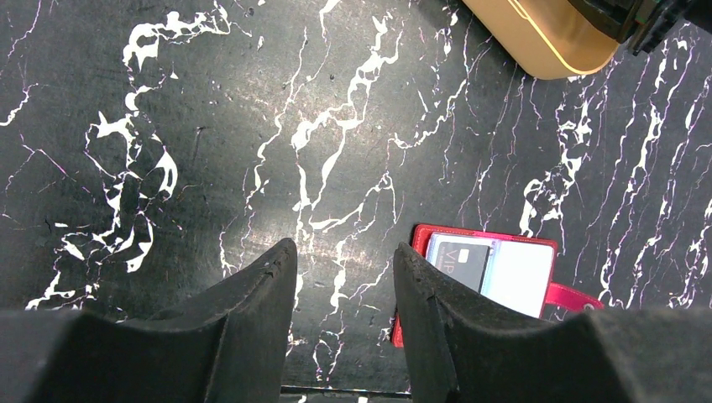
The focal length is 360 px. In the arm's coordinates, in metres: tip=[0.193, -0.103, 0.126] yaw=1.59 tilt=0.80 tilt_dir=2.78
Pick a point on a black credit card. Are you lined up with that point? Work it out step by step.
Black credit card: at (461, 259)
Where the gripper would land if lowered vertically: (287, 207)
Gap right in the image ≈ 0.139 m
Gap up in the image ≈ -0.048 m
Image right, in the arm's axes = (cos(yaw), sin(yaw)) = (cos(1.59), sin(1.59)) = (-0.019, 1.000)
Image up, in the arm's axes = (-sin(yaw), cos(yaw)) = (-1.000, -0.019)
Move = gap right · image right + gap up · image up = 0.139 · (-0.019, 1.000) + (-0.048) · (-1.000, -0.019) = (0.045, 0.140) m
New position = tip + move = (0.193, -0.103) + (0.045, 0.140) = (0.238, 0.037) m
Distance to move = √(0.045² + 0.140²) = 0.147 m
Lined up (within 0.02 m)? 0.147 ≥ 0.02, so no
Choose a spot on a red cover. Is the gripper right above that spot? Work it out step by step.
Red cover: at (562, 297)
Where the gripper would land if lowered vertically: (287, 207)
Gap right in the image ≈ 0.264 m
Gap up in the image ≈ -0.100 m
Image right, in the arm's axes = (cos(yaw), sin(yaw)) = (cos(1.59), sin(1.59)) = (-0.019, 1.000)
Image up, in the arm's axes = (-sin(yaw), cos(yaw)) = (-1.000, -0.019)
Move = gap right · image right + gap up · image up = 0.264 · (-0.019, 1.000) + (-0.100) · (-1.000, -0.019) = (0.095, 0.266) m
New position = tip + move = (0.193, -0.103) + (0.095, 0.266) = (0.288, 0.163) m
Distance to move = √(0.095² + 0.266²) = 0.282 m
Lined up (within 0.02 m)? 0.282 ≥ 0.02, so no
